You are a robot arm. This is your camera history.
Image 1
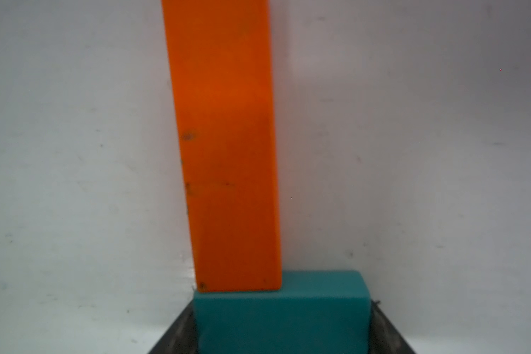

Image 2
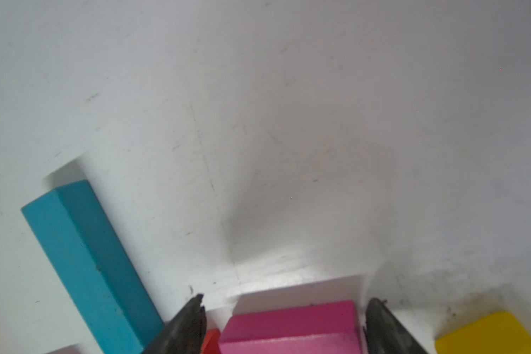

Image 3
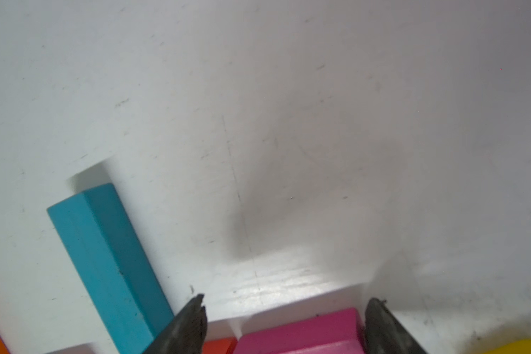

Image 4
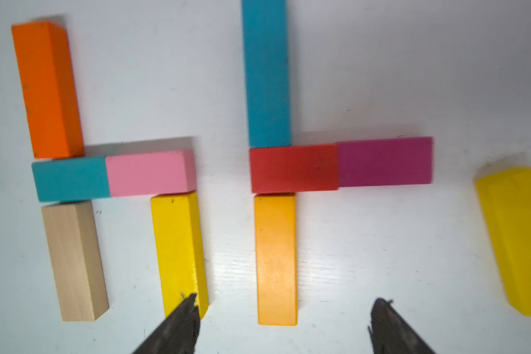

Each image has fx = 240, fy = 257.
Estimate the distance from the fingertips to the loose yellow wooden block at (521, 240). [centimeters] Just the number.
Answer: 16.6
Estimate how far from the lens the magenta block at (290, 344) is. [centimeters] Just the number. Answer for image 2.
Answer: 9.4
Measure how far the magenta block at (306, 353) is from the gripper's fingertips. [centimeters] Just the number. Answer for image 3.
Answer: 1.9
